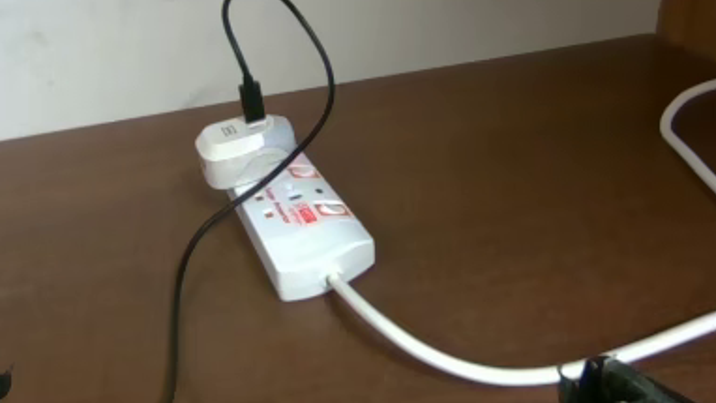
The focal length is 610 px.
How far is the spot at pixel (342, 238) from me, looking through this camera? 37.3 cm
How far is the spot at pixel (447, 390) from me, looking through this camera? 31.1 cm
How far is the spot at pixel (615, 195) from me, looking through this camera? 44.6 cm
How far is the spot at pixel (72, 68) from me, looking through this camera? 55.0 cm
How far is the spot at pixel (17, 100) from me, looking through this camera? 55.1 cm
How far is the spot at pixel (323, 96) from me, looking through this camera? 60.5 cm
